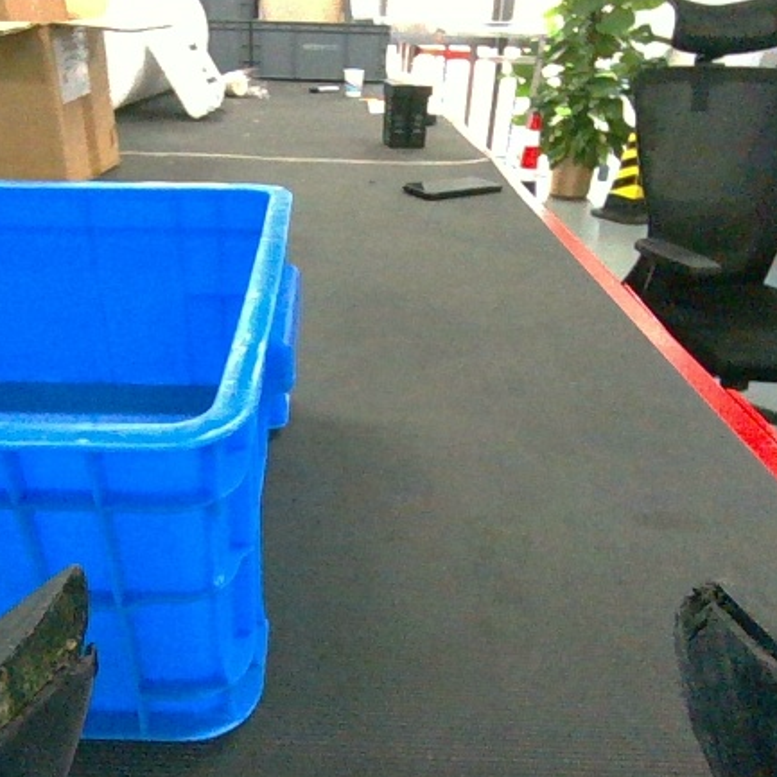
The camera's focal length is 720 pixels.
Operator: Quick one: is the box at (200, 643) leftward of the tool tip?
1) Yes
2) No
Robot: 1
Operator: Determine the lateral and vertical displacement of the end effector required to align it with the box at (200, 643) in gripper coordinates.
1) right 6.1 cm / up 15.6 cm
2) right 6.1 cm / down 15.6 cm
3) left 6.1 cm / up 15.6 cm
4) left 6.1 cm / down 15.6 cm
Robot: 4
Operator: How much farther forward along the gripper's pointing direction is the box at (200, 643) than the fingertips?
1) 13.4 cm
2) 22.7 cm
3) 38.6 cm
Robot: 1
